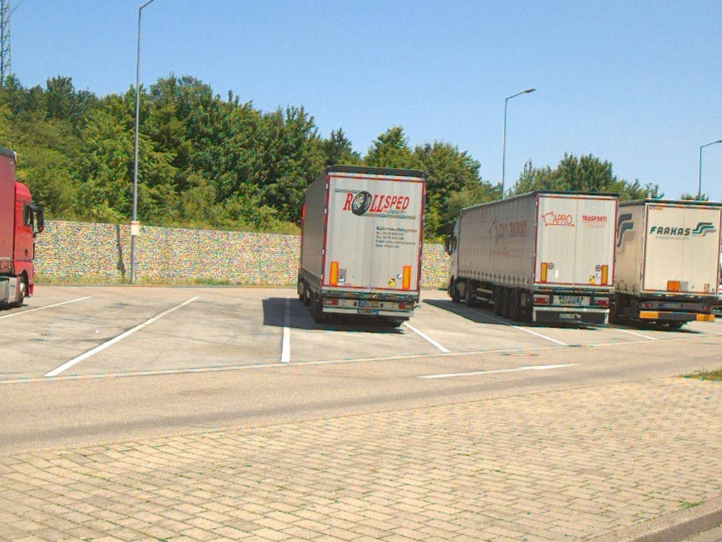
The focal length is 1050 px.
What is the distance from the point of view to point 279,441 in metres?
8.74

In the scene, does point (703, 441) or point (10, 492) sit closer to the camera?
point (10, 492)

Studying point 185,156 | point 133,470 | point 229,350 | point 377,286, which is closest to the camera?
point 133,470

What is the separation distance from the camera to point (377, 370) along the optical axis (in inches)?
681

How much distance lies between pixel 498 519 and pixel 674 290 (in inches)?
1135

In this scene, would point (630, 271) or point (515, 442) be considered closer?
point (515, 442)

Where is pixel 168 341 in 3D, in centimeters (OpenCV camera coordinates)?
(-398, 140, 2158)

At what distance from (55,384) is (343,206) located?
13361 mm

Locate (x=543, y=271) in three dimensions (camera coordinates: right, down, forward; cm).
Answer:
(558, 1, 3241)

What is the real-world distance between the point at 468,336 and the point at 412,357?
6.65 m

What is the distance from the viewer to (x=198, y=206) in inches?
2143

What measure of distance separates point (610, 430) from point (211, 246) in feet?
142

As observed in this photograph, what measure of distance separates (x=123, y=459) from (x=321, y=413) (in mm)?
3955

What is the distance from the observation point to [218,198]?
56.7 metres

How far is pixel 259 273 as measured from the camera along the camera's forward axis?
5412 centimetres

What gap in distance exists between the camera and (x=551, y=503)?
690 cm

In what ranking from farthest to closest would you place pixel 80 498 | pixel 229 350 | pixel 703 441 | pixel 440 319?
pixel 440 319 > pixel 229 350 > pixel 703 441 > pixel 80 498

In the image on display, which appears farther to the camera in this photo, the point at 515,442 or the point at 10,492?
the point at 515,442

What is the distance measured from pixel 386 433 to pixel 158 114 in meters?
48.6

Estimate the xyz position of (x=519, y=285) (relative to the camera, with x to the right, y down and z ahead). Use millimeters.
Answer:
(5147, 458, 34425)

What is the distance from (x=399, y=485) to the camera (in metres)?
7.24

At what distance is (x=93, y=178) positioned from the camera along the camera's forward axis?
1951 inches

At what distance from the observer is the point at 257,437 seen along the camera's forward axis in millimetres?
8800
